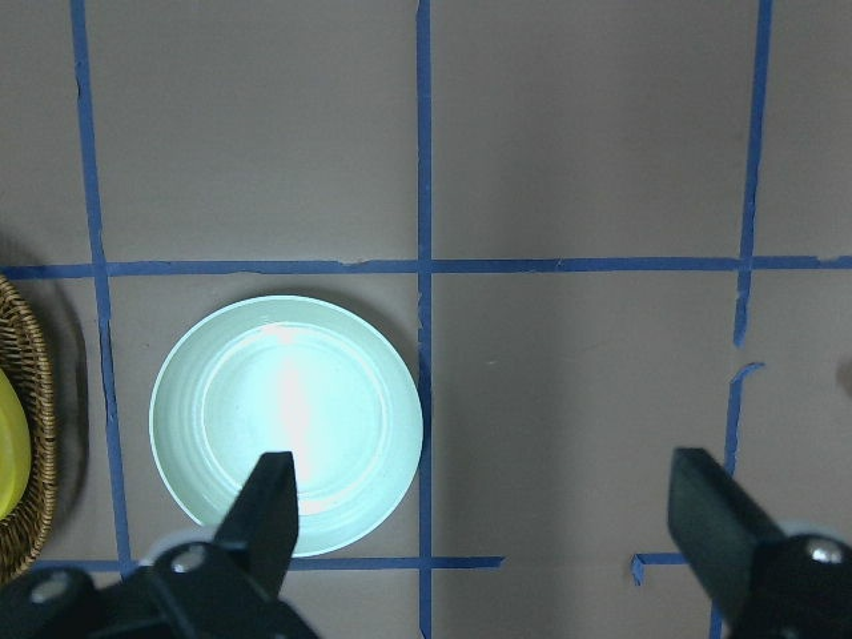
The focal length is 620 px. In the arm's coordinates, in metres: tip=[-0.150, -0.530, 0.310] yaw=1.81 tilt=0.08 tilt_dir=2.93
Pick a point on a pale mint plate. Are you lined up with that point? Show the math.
Pale mint plate: at (286, 421)
Going straight down, the gripper lands at: (446, 315)
Offset right in the image ≈ -0.122 m
Offset up in the image ≈ -0.077 m
Image right, in the arm's axes = (cos(yaw), sin(yaw)) = (cos(1.81), sin(1.81)) = (-0.237, 0.972)
Image up, in the arm's axes = (-sin(yaw), cos(yaw)) = (-0.972, -0.237)
Move = offset right × image right + offset up × image up = -0.122 × (-0.237, 0.972) + (-0.077) × (-0.972, -0.237) = (0.104, -0.100) m
Goal = tip + move = (-0.150, -0.530) + (0.104, -0.100) = (-0.046, -0.630) m
Distance to move = √(0.104² + (-0.100)²) = 0.144 m
Lined up (within 0.02 m)? 0.144 ≥ 0.02, so no
